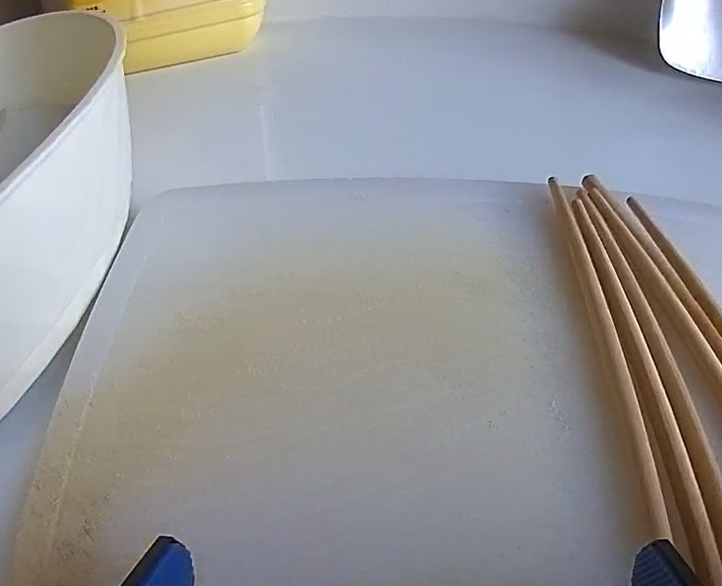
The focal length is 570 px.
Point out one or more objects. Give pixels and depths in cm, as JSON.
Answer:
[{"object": "steel spatula", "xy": [713, 15], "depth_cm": 31.5}, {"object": "white cutting board", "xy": [377, 360], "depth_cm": 16.9}]

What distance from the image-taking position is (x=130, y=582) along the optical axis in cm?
8.4

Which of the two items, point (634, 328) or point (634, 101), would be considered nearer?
point (634, 328)

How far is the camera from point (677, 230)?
0.690 feet

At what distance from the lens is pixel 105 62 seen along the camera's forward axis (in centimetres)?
23.4

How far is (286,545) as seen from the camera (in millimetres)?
130

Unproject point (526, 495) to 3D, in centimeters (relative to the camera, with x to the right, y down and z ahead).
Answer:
(4.3, 5.2, 13.6)

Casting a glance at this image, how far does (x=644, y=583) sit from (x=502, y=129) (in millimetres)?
235

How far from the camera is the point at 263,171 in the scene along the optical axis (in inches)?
10.08

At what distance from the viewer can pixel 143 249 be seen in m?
0.21

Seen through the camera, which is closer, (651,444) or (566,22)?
(651,444)

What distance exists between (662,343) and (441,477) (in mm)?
87

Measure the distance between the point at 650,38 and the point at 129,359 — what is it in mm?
450

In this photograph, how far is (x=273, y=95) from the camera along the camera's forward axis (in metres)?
0.31

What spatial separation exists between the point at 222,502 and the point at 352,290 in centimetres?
8.2

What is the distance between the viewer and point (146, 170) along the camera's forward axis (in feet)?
0.88

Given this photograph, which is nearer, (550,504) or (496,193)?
(550,504)

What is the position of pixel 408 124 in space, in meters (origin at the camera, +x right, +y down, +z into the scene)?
(0.023, -0.087, 0.283)
